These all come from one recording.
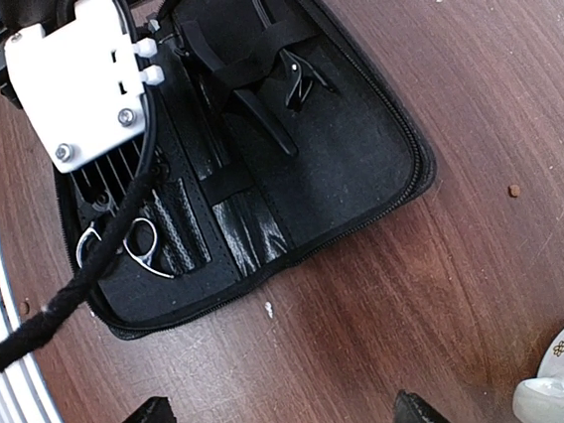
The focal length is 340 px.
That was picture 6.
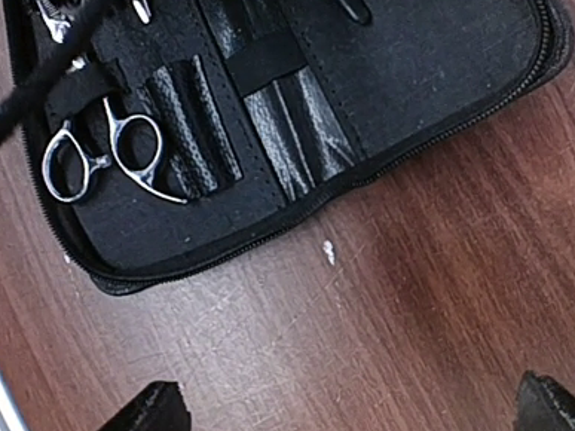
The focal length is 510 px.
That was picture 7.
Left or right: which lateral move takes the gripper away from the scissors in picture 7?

Right.

